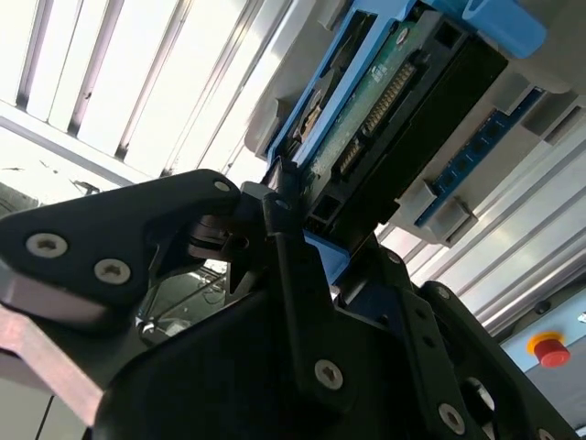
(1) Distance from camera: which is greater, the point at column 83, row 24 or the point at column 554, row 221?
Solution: point at column 554, row 221
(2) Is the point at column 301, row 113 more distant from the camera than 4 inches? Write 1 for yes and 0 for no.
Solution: 1
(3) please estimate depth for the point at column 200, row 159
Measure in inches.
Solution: 12.2
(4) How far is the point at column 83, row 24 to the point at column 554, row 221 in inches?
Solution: 16.9
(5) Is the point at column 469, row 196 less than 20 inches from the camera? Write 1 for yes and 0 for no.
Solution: 1
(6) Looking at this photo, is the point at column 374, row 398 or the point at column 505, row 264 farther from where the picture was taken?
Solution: point at column 505, row 264
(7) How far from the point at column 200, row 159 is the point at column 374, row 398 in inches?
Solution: 10.6
